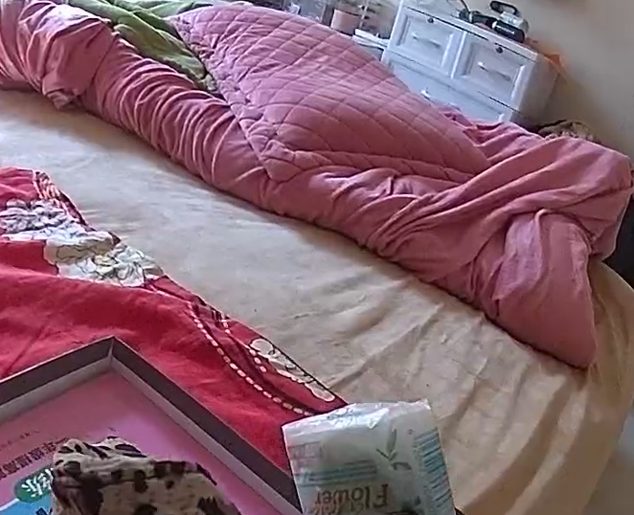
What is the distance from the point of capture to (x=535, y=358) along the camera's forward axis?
695mm

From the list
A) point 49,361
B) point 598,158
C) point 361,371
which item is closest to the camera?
point 49,361

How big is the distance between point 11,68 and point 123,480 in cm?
108.9

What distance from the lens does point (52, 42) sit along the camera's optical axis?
91.0cm

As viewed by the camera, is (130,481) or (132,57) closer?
(130,481)

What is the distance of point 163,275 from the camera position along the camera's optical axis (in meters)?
0.575

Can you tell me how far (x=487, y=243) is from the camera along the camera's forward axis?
2.503 feet

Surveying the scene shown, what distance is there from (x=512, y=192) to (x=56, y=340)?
647 mm

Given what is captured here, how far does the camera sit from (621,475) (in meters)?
1.438

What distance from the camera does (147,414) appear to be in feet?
1.321

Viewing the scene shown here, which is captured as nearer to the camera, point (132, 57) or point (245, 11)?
point (132, 57)

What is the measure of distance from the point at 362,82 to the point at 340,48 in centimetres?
14.7

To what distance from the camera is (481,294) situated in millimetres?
735

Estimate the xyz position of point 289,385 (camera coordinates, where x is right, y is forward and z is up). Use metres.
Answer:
(-0.022, 0.468, -0.103)

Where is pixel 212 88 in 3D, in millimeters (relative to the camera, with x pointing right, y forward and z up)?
(-162, 978, 295)

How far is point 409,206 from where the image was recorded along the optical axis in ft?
2.494

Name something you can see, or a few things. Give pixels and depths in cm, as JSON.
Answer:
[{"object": "pink quilt", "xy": [338, 151], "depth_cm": 82.5}]

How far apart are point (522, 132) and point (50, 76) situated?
0.846m
